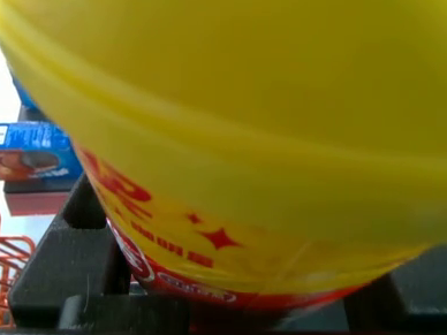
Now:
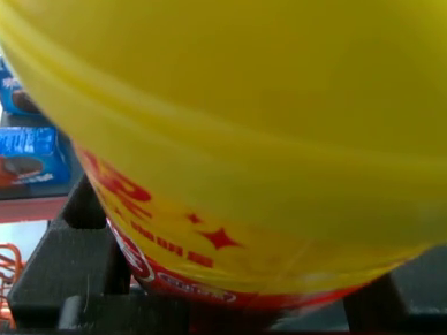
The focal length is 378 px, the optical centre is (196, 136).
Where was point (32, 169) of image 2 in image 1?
[49, 164]
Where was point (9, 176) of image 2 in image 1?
[26, 170]
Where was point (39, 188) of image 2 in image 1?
[55, 182]
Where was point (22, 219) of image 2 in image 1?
[37, 212]
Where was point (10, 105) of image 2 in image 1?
[29, 99]
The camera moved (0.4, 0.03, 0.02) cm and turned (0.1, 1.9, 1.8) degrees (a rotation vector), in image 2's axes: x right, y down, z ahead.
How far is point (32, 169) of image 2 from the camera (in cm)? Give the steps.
Same point in image 1: (49, 164)
Lens distortion: small
Without the rotation = (49, 164) rotated by (-0.1, -1.9, -1.8) degrees = (35, 170)
Shift in x = 35 - 32 = 3 px, too small to triangulate
Depth ≈ 49.5 cm
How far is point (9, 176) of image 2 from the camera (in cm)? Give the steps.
Same point in image 1: (26, 170)
Lens distortion: small
Without the rotation = (26, 170) rotated by (-0.1, -1.9, -1.8) degrees = (12, 177)
Shift in x = 12 - 9 = 3 px, too small to triangulate
Depth ≈ 49.7 cm
